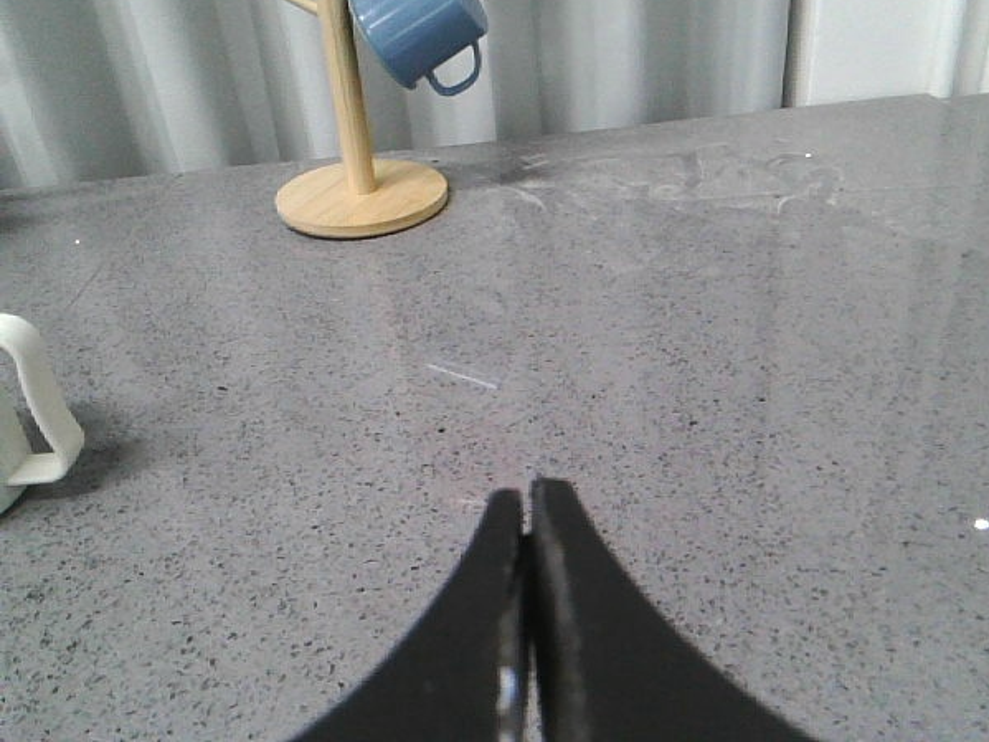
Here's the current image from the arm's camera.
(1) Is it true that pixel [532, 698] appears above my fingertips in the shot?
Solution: no
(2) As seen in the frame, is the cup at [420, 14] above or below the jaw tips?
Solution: above
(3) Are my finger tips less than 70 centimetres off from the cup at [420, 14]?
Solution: yes
